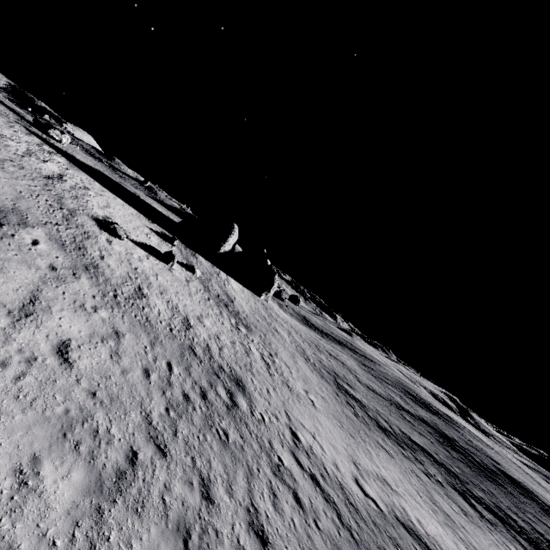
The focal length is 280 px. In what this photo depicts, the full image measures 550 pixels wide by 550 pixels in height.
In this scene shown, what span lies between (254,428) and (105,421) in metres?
7.58

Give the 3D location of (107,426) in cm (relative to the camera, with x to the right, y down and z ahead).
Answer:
(-494, 449, 813)

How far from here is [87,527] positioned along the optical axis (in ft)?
19.2

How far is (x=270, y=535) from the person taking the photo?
29.2 ft

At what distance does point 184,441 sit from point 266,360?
1510 centimetres

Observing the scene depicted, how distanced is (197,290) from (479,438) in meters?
64.3

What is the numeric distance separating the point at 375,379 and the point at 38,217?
2199 inches

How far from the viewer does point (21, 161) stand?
1864 cm

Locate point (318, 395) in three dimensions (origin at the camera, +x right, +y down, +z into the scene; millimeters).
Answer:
(4049, 11265, 25656)

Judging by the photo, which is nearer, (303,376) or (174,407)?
(174,407)

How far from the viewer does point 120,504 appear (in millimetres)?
6664

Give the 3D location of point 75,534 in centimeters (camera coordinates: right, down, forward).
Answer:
(-407, 530, 561)

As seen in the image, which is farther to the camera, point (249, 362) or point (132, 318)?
point (249, 362)

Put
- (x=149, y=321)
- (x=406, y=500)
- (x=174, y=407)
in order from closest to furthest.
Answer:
(x=174, y=407) < (x=149, y=321) < (x=406, y=500)

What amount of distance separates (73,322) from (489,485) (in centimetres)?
4534

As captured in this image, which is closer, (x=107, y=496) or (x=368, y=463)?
(x=107, y=496)

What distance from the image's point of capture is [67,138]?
99.7ft

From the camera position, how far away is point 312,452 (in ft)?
51.3

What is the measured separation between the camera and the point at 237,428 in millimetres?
12695

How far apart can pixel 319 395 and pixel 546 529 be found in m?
28.9

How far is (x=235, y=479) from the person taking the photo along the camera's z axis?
32.6ft

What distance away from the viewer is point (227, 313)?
2836 centimetres

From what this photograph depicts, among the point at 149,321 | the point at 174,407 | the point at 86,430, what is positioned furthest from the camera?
the point at 149,321
